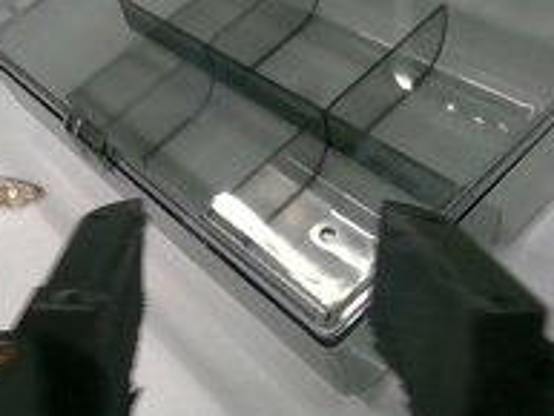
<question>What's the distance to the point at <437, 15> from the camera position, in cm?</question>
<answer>Estimated at 21.8 centimetres.</answer>
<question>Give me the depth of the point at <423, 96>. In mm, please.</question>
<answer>Depth: 228 millimetres.</answer>
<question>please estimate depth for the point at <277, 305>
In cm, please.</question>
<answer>It's roughly 14.3 centimetres from the lens.</answer>
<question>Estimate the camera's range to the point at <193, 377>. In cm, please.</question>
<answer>Depth: 18.3 centimetres.</answer>
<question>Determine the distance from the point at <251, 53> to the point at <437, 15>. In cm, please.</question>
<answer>7.4 centimetres</answer>
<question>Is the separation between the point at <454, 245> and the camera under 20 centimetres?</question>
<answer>yep</answer>
